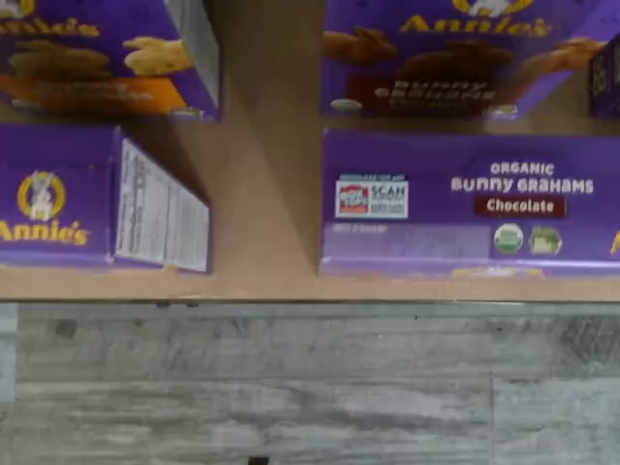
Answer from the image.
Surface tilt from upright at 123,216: 1°
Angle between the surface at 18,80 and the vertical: 1°
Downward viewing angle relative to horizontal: 85°
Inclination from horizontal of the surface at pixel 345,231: 2°
